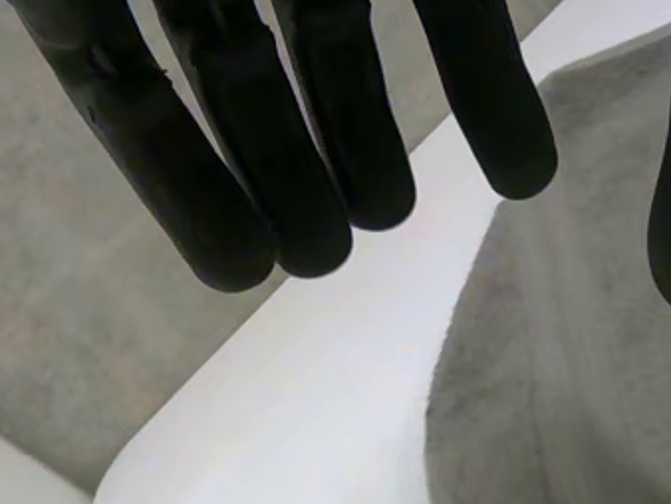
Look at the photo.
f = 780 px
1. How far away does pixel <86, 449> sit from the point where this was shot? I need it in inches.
about 25.6in
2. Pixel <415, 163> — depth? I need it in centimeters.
about 64.5cm
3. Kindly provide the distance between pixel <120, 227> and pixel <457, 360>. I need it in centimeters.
about 34.0cm
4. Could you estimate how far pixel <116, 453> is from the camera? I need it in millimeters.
about 657mm
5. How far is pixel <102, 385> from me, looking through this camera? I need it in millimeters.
about 647mm
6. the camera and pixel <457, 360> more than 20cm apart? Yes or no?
yes
